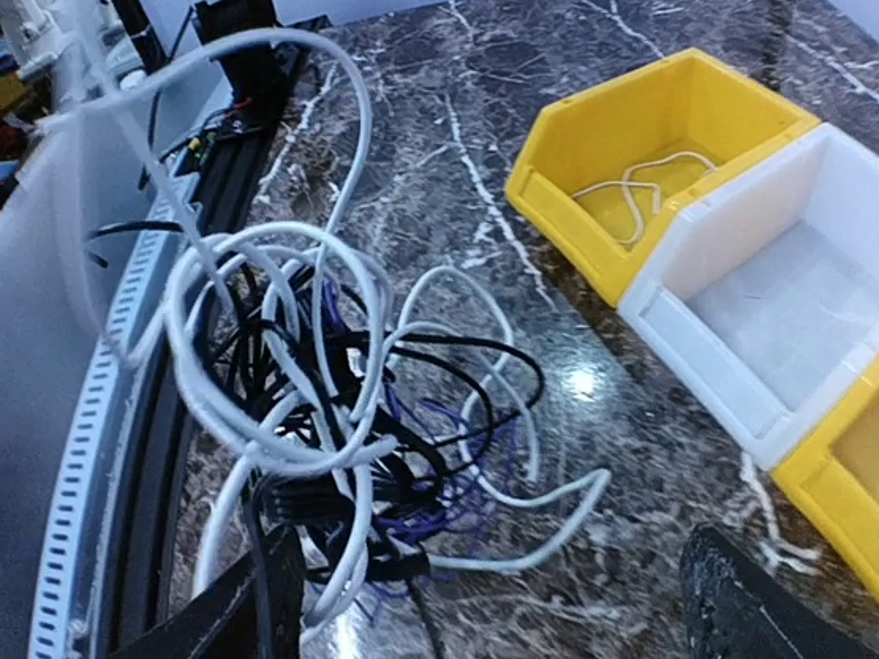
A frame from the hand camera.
To put the white bin @ x=778, y=285 at the yellow bin @ x=686, y=100, which way in the frame must it move? Answer with up or down.

up

On which side of the gripper's jaws does the white bin @ x=778, y=285 appear in the photo, left or right?

right

Looking at the image, are the gripper's fingertips to the left or to the right of the yellow bin @ x=686, y=100?

left

Would the fingertips overshoot the yellow bin @ x=686, y=100 if the gripper advanced 70 cm? True or false?

true

